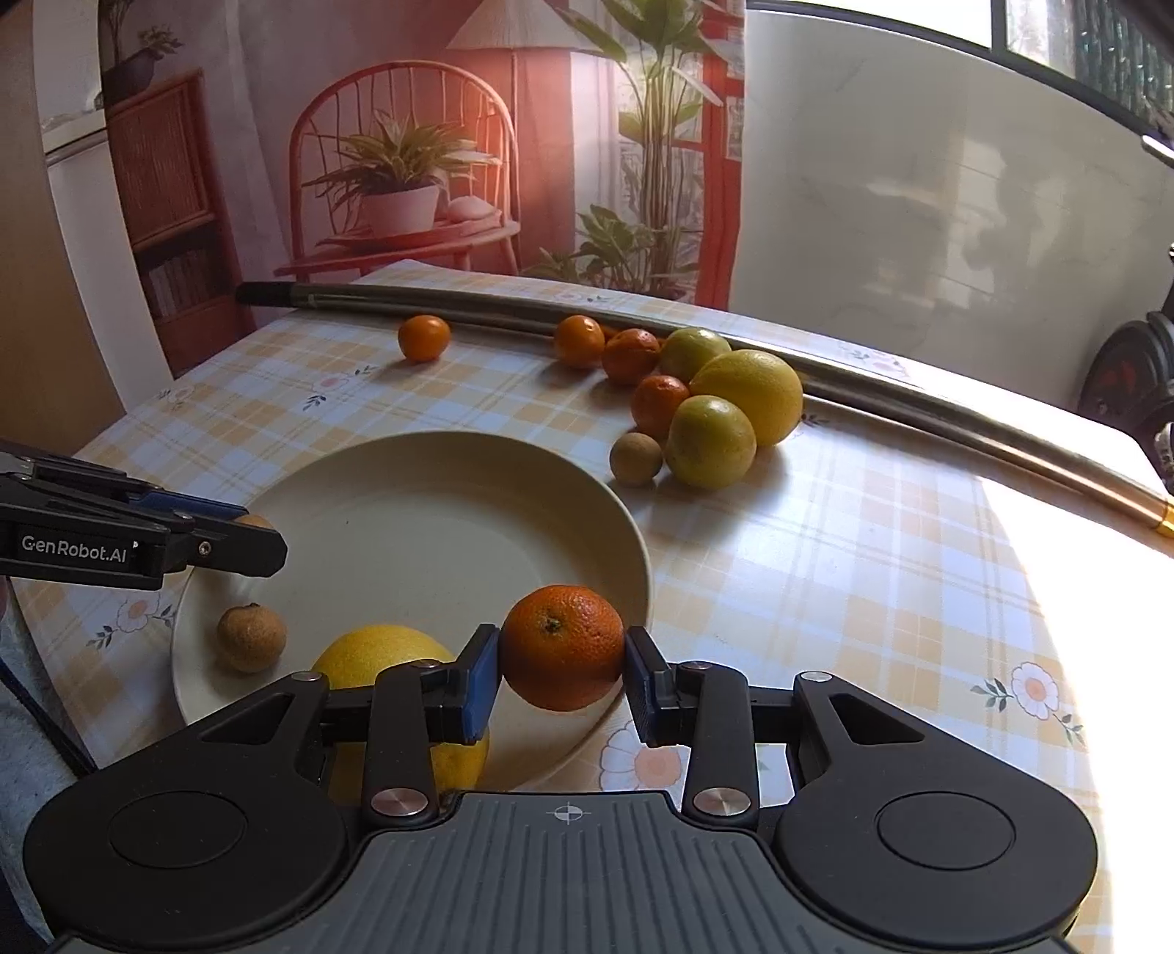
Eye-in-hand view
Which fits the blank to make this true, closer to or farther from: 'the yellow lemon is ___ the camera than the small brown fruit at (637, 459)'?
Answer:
closer to
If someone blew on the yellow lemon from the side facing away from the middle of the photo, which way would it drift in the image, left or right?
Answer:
right
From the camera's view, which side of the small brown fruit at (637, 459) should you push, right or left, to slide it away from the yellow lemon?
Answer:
left
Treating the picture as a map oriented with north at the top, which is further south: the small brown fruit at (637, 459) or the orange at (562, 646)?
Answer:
the orange
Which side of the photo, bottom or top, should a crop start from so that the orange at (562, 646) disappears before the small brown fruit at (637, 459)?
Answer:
bottom
